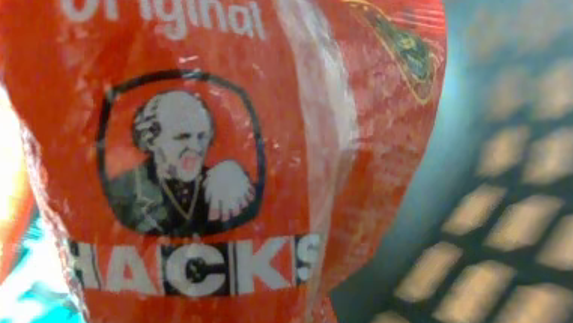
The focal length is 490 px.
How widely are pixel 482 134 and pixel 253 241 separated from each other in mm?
197

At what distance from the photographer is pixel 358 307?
0.714 ft

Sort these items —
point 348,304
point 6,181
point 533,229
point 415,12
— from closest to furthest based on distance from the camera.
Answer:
point 415,12 → point 6,181 → point 533,229 → point 348,304

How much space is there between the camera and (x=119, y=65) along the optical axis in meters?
0.055

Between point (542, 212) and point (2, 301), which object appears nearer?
point (2, 301)

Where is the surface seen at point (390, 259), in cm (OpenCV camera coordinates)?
(4.6, 4.4, 22.4)

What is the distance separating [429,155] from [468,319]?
0.077 metres

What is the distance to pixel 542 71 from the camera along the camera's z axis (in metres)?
0.207

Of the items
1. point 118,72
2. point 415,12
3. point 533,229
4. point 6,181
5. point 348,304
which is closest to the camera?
point 118,72

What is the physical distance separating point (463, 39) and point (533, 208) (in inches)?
3.06

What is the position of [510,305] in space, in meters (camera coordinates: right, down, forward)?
(0.079, 0.052, 0.182)

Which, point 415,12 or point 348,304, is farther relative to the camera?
point 348,304

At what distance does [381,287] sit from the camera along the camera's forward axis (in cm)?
22.0

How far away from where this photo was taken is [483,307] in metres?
0.188

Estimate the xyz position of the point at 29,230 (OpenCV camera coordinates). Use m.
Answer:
(-0.087, 0.023, 0.156)

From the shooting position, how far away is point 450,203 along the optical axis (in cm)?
22.8

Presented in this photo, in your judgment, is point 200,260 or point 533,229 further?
point 533,229

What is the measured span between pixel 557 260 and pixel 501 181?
1.77 inches

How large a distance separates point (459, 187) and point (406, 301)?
2.28 inches

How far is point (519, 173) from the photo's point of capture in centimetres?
21.4

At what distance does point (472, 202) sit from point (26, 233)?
181 millimetres

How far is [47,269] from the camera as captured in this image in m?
0.161

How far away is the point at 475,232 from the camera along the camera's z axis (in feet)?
0.693
